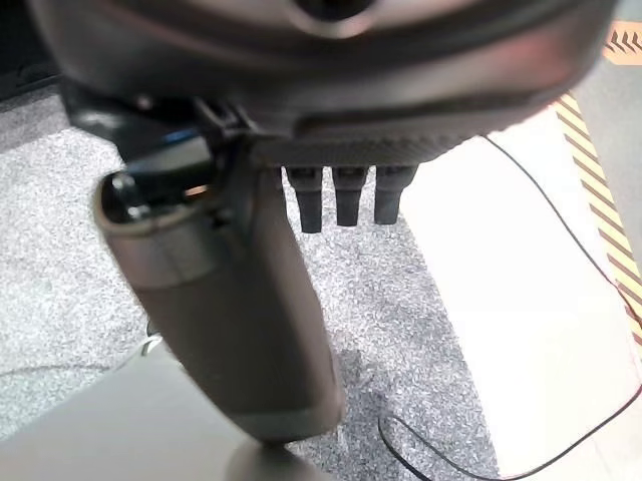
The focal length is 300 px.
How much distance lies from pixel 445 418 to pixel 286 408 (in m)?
0.512

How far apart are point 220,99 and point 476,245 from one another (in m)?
0.623

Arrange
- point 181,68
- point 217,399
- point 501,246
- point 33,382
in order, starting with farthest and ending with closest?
point 501,246, point 33,382, point 217,399, point 181,68

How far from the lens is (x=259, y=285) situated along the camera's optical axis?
6.5cm

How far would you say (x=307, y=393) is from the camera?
0.088m

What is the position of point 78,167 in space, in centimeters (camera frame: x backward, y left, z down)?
(-50.6, 39.8, -14.0)

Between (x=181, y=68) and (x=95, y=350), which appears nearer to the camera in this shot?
(x=181, y=68)

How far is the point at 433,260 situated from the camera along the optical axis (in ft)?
1.825

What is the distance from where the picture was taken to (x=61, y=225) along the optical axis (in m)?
0.483

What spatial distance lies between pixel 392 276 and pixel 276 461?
45.1 cm

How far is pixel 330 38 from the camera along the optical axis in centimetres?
4.1

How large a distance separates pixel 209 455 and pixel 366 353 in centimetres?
40.5

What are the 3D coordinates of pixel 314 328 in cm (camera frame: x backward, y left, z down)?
(-8.4, 0.1, 2.2)

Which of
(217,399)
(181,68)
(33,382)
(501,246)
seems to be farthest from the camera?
(501,246)

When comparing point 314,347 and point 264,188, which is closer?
point 264,188

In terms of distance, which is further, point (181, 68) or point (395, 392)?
point (395, 392)

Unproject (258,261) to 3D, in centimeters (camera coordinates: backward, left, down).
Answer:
(-6.4, 1.2, 0.2)

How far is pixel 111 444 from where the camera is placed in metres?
0.137

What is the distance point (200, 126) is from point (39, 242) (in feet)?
1.945

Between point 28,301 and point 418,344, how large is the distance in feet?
2.048

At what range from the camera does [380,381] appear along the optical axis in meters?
0.487

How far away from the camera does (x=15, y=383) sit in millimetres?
440

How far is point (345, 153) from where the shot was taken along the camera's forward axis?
6.7cm
